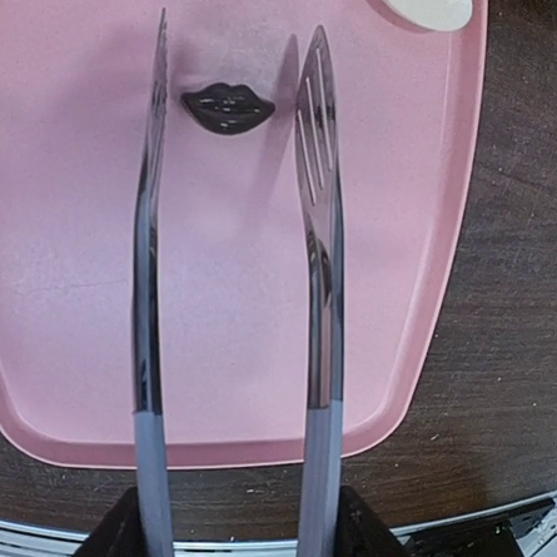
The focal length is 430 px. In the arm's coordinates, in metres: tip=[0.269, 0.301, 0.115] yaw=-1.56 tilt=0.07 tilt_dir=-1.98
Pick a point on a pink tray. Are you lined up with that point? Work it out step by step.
Pink tray: pixel (28, 124)
Going straight down, the gripper lands at: (221, 305)
Offset right in the image ≈ -0.071 m
Offset up in the image ≈ 0.083 m
Image right, in the arm's axes = (cos(yaw), sin(yaw)) = (cos(-1.56), sin(-1.56)) = (0.011, -1.000)
Image up, in the arm's axes = (-sin(yaw), cos(yaw)) = (1.000, 0.011)
Move = offset right × image right + offset up × image up = -0.071 × (0.011, -1.000) + 0.083 × (1.000, 0.011) = (0.082, 0.072) m
New position = tip + move = (0.269, 0.301) + (0.082, 0.072) = (0.351, 0.373) m
Length of the move = √(0.082² + 0.072²) = 0.109 m
Lined up (within 0.02 m)? 0.109 ≥ 0.02, so no
